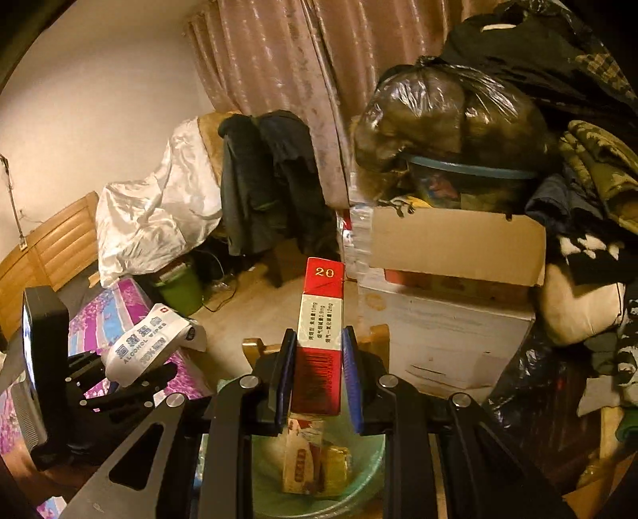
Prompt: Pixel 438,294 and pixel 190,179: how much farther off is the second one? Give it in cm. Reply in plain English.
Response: 81.9 centimeters, approximately.

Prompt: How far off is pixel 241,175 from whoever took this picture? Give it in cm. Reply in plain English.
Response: About 107.0 centimeters.

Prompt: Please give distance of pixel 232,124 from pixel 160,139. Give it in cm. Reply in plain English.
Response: Around 124.6 centimeters.

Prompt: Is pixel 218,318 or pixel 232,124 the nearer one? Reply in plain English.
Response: Pretty sure it's pixel 232,124.

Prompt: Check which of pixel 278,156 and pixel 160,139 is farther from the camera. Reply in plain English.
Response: Pixel 160,139 is the more distant one.

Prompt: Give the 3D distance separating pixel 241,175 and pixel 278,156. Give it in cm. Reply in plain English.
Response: 20.0 centimeters or so.

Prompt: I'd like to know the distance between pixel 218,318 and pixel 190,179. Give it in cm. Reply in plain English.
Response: Looks like 93.4 centimeters.

